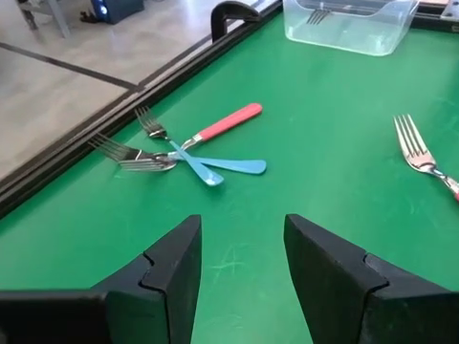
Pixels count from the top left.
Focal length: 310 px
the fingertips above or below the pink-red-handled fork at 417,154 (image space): below
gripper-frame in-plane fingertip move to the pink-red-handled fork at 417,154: right: 200 mm and down: 34 mm
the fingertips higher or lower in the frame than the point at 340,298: higher
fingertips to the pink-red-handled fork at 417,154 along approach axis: 214 mm
